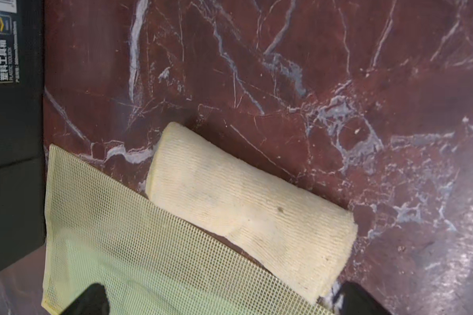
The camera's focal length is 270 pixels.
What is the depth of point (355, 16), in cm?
16.3
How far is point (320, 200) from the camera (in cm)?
18.8
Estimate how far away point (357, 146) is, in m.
0.18
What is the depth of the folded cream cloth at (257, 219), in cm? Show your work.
Real size ≈ 15.5 cm
Opposite edges: (150, 165), (345, 265)
Size in the image = √((345 − 150)² + (265 − 165)²) = 219 px
Distance from the camera = focal length × real size / size in the image = 270 × 15.5 / 219 = 19.1 cm
